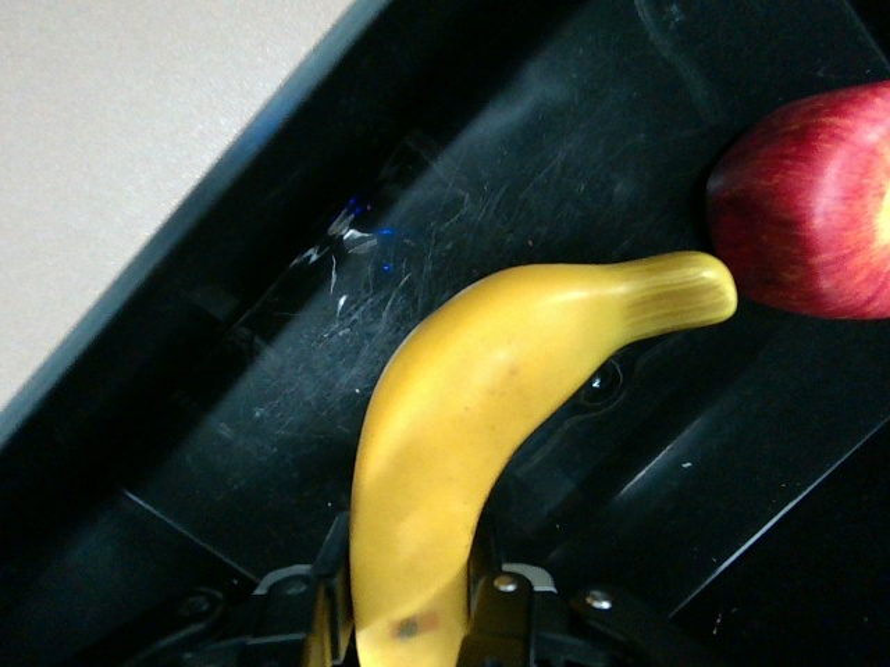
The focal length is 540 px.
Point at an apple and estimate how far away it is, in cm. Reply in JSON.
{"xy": [798, 193], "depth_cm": 14.1}
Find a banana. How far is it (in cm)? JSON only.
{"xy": [498, 357], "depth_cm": 12.8}
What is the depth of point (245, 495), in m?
0.201
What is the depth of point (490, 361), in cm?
12.8
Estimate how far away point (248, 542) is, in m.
0.206
